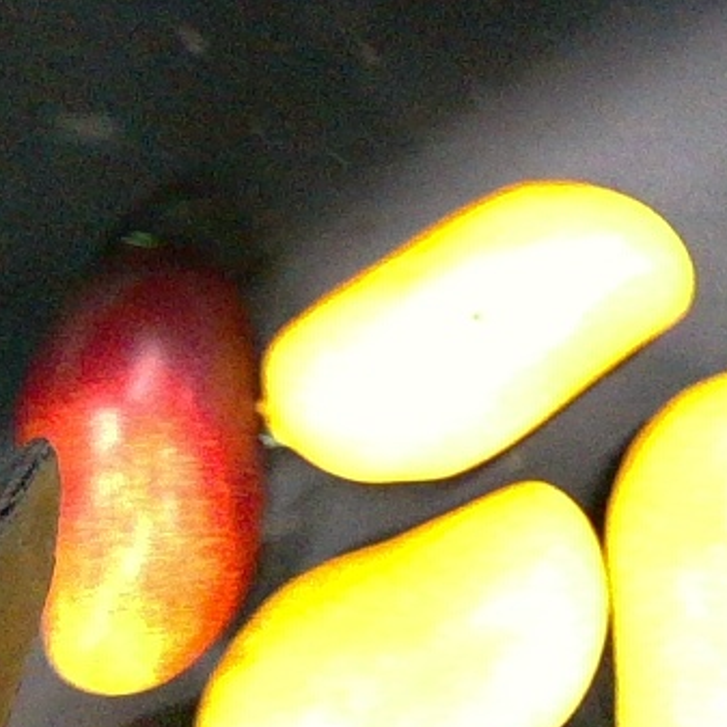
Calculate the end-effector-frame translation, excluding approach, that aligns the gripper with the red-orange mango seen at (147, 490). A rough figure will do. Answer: Adjust 6 cm to the left and 8 cm down.
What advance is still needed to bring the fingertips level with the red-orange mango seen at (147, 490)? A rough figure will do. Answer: Still 8 cm.
